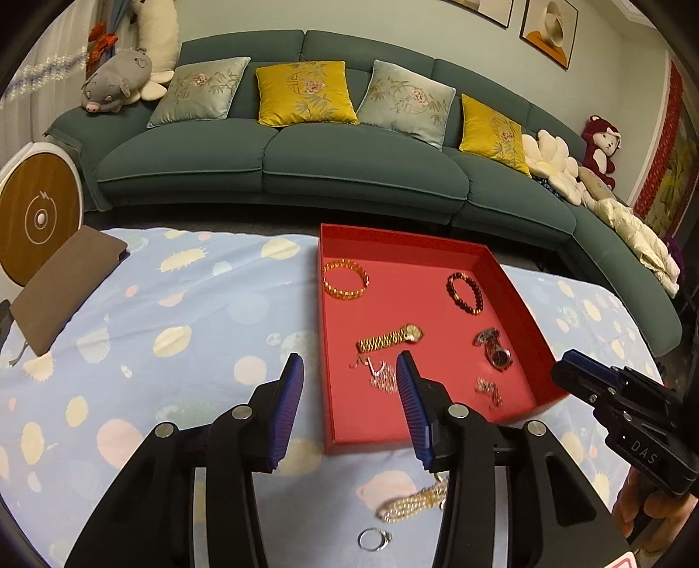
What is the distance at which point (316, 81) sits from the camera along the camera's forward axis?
885mm

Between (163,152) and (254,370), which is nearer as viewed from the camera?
(254,370)

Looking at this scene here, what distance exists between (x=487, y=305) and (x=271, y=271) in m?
0.282

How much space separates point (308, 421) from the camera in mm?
197

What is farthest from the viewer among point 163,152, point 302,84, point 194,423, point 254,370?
point 302,84

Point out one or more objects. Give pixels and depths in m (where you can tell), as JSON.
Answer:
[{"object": "dark bead bracelet", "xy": [465, 294]}, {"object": "gold bangle", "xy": [344, 280]}, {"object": "small chain", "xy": [489, 389]}, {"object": "red tray", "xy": [516, 302], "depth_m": 0.289}, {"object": "ring", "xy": [371, 538]}, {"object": "gold watch", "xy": [390, 337], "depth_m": 0.264}]

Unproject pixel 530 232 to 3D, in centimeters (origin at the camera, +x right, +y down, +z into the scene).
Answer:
(76.0, -26.1, 94.6)

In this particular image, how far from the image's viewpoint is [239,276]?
0.289 metres

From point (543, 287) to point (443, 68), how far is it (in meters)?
1.375

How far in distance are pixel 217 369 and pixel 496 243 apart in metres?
1.427

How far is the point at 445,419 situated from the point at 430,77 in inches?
63.65

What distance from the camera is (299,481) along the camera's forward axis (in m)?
0.161

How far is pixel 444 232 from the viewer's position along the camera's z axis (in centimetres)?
106.7

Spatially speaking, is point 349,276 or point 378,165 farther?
point 378,165

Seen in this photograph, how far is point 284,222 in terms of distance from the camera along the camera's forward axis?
3.513 ft

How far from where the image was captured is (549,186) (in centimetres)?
104.9

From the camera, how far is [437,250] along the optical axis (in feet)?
1.149

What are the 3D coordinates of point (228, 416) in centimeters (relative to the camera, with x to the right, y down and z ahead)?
(-3.8, 3.8, 7.1)
